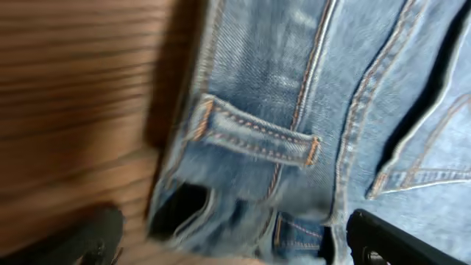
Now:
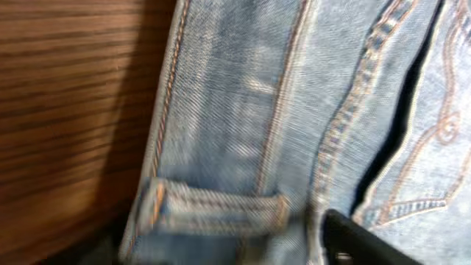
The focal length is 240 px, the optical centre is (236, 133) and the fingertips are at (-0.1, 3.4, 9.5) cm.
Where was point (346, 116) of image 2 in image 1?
[383, 65]
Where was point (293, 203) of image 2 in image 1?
[324, 145]
